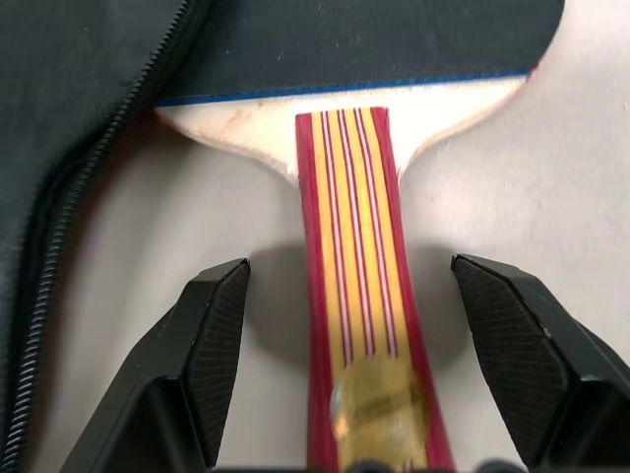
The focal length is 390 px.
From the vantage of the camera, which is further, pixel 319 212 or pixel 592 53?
pixel 592 53

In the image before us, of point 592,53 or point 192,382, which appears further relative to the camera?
point 592,53

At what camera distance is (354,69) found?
4.65 inches

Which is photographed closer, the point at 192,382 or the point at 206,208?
the point at 192,382

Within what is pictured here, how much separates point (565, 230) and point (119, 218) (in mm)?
130

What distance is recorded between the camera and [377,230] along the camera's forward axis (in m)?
0.094

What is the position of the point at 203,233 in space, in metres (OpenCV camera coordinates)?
(-0.031, -0.001, 0.113)

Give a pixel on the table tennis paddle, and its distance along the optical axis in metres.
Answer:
(354, 296), 0.089 metres

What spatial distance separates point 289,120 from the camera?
0.369 feet

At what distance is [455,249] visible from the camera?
0.109 meters

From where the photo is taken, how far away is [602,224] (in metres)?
0.112

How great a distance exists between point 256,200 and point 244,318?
0.114ft

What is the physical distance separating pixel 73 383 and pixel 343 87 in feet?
0.363

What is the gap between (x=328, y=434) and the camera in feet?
0.275

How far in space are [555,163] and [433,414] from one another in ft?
0.275

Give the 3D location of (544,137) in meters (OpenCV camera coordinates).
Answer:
(0.073, -0.031, 0.120)

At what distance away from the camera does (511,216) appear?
0.113 metres

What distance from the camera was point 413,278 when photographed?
0.107 metres
